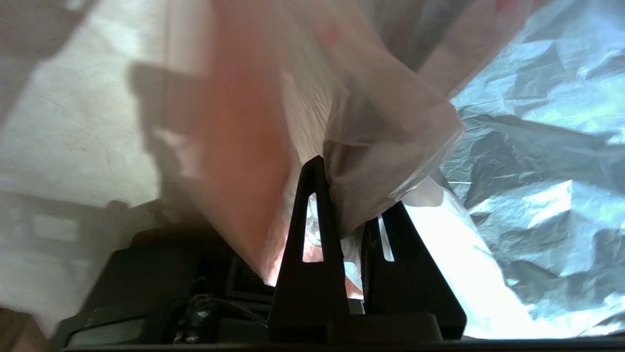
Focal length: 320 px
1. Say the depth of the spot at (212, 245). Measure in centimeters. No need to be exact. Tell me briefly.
Seen from the camera, the spot at (212, 245) lies at a depth of 47 centimeters.
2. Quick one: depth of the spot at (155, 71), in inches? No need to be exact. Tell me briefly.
In camera coordinates, the spot at (155, 71) has a depth of 14 inches.
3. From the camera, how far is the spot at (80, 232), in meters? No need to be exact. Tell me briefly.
From the viewpoint of this photo, the spot at (80, 232) is 0.54 meters away.
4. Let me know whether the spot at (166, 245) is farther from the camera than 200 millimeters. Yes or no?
yes
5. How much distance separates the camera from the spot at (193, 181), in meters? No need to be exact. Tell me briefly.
The distance between the lens and the spot at (193, 181) is 0.47 meters.
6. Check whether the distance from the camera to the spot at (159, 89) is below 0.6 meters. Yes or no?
yes
